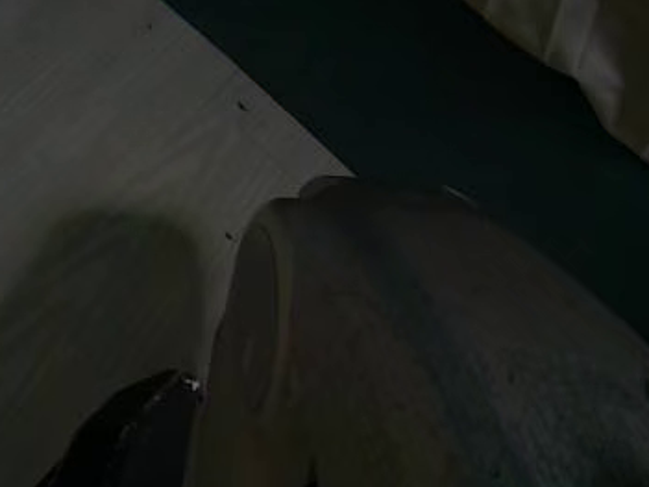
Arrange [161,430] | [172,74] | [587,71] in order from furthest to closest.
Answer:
[172,74], [587,71], [161,430]

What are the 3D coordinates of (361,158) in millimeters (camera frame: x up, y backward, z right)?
(62, -561, 28)

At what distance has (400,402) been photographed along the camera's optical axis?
0.110 metres

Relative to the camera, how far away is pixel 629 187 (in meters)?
0.408

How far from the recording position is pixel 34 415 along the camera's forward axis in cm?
40.8

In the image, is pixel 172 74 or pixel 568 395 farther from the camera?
pixel 172 74

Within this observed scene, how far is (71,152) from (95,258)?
2.57 inches

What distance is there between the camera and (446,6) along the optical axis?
397 millimetres

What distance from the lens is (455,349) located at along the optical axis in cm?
11.5

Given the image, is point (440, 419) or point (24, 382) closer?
point (440, 419)

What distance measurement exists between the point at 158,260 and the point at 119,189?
0.048m

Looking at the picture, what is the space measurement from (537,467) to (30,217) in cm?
39.6

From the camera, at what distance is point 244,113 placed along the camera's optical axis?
509 millimetres

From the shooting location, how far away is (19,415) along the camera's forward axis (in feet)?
1.331

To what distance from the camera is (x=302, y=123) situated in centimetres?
56.8

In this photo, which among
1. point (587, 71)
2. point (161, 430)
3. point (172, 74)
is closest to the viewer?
point (161, 430)

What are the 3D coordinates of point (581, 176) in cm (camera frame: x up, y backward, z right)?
(3.7, -42.4, 14.6)

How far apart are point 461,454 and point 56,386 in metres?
0.362

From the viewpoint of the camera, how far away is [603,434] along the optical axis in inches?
4.11

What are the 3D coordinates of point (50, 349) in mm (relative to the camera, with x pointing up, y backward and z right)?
(-59, -422, -151)

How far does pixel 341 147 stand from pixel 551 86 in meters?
0.203

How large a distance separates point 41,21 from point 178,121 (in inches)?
3.88

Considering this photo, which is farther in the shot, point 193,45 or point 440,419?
point 193,45
